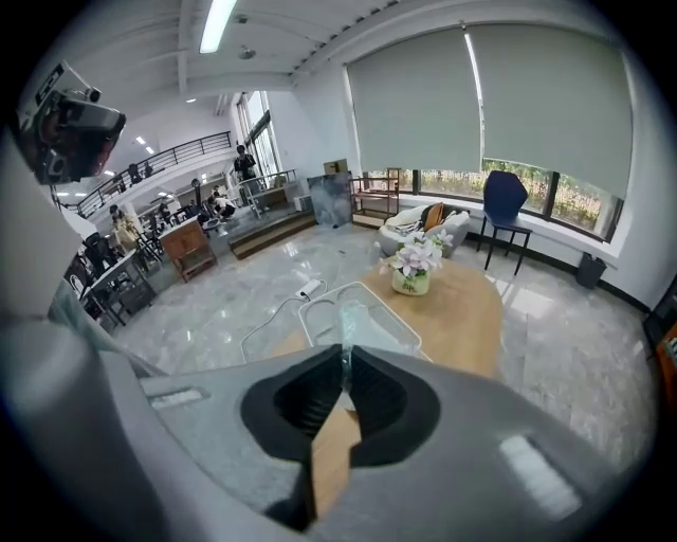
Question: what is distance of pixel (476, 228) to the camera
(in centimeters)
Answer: 150.5 cm

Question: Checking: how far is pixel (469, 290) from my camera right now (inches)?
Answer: 18.7 in

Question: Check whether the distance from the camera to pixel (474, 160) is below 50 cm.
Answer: No

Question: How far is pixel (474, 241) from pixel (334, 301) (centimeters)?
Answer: 200.3 cm

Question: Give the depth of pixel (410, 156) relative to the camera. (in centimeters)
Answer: 179.2 cm

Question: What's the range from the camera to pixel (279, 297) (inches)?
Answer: 52.5 in

